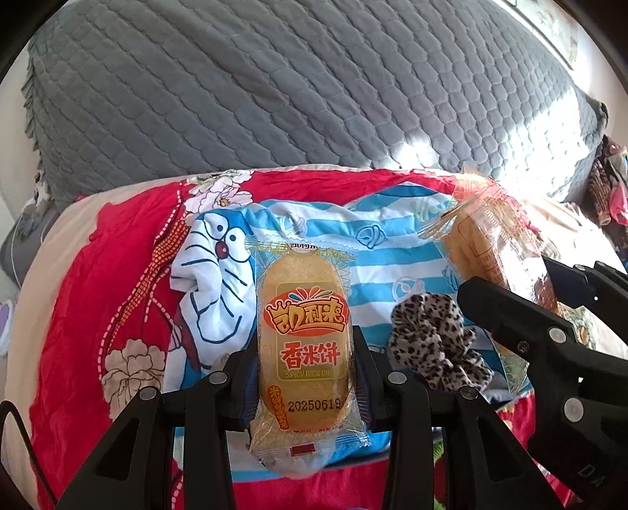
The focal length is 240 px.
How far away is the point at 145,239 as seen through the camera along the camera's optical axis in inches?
10.12

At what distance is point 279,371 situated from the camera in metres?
0.086

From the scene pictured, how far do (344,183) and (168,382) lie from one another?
338mm

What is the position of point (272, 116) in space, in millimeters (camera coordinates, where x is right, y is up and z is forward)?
(-68, 263, 359)

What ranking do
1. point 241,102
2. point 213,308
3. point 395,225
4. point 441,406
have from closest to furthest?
point 441,406
point 213,308
point 395,225
point 241,102

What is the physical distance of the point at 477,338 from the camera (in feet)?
0.595

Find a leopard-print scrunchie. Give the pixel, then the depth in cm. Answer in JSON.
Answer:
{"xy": [435, 345], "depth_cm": 16.1}

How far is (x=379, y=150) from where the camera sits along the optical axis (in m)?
0.441

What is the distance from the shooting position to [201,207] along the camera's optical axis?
0.301 metres

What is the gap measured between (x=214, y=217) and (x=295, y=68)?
291mm

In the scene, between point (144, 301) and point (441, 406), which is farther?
point (144, 301)

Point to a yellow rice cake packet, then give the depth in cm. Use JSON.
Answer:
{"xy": [305, 337], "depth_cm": 9.1}

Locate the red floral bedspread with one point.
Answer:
(98, 282)

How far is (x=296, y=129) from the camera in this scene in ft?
1.270

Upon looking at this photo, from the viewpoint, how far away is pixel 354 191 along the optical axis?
34.3 centimetres

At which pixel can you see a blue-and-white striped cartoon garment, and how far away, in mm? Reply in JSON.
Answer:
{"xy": [392, 251], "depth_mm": 254}

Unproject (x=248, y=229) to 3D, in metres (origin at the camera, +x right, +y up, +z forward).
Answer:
(-0.063, 0.038, 0.235)

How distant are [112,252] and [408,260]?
366mm

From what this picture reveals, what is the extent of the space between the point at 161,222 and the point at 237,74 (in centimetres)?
26.0

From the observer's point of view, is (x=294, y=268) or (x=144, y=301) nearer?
(x=294, y=268)

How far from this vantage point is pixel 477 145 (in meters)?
0.359
